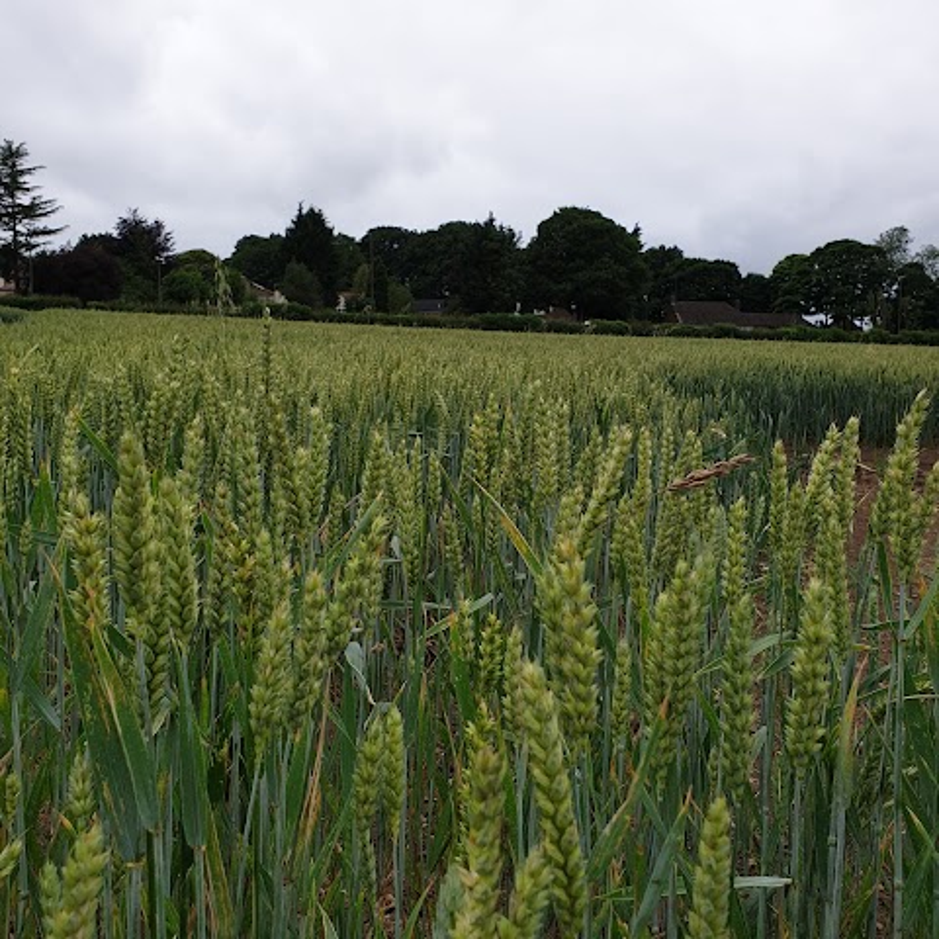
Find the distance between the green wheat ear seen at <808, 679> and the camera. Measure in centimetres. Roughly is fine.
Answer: 62 centimetres
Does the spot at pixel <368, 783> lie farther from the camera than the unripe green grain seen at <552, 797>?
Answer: Yep
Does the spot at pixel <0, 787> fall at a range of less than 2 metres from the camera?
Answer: Yep
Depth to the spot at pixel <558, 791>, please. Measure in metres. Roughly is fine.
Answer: 0.48 metres
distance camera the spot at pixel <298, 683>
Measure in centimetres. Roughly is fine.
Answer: 59 centimetres
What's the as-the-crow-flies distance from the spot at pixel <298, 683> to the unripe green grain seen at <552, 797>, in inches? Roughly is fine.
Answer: 6 inches
